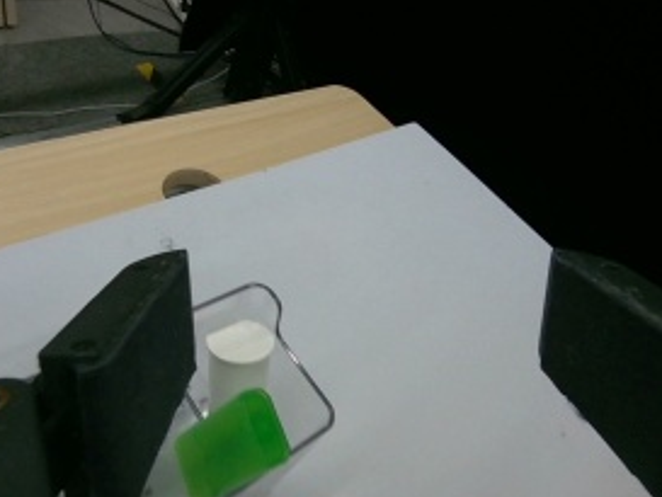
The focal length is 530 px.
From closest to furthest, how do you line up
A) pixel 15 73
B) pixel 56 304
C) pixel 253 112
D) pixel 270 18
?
pixel 56 304 < pixel 253 112 < pixel 270 18 < pixel 15 73

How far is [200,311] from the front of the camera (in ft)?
0.66

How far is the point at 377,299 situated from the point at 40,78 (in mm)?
1402

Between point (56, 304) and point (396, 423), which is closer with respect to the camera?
point (56, 304)

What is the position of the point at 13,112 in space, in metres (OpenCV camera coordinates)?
(-0.788, -0.337, 1.290)

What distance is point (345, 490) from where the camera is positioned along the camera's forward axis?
0.27 metres

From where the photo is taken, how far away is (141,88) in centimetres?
151.3

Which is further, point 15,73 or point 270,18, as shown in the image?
point 15,73

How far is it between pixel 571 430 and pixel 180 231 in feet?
0.95

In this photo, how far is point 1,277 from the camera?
282mm

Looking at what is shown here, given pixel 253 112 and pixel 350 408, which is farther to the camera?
pixel 253 112

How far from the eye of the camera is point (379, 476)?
284 mm

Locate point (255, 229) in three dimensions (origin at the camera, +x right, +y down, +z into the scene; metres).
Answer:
(-0.052, -0.014, 0.368)

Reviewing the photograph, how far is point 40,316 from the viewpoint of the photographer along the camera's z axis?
27.5cm

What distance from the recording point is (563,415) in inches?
13.96

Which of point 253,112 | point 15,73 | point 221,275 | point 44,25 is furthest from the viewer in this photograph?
point 44,25

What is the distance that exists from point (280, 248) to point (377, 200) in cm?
10.9

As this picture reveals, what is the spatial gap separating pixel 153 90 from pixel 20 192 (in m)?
1.28

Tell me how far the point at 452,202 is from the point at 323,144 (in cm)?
13.0

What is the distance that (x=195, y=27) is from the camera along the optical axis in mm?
1403

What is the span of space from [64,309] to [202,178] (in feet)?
0.53

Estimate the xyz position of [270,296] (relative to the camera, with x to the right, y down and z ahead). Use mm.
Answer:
(-24, 19, 208)

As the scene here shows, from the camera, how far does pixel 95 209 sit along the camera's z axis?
0.36m
